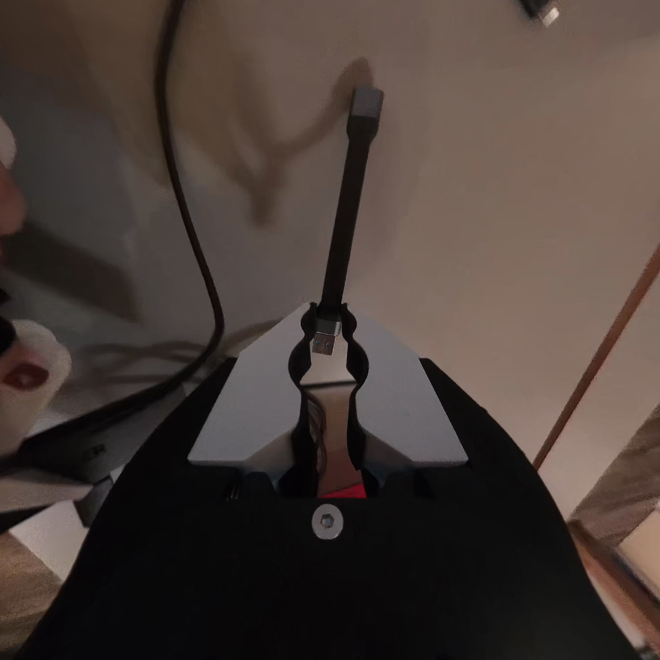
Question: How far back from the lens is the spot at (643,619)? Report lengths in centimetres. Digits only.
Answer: 210.7

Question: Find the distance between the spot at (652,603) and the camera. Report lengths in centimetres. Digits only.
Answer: 216.6

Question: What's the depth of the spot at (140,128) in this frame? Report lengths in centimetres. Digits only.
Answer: 13.4

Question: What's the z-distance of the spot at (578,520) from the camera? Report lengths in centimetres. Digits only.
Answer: 269.3

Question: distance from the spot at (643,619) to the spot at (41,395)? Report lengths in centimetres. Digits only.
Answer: 387.2

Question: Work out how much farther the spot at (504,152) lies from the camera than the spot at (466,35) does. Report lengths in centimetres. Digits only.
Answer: 3.3

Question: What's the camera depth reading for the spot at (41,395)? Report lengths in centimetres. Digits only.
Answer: 10.5

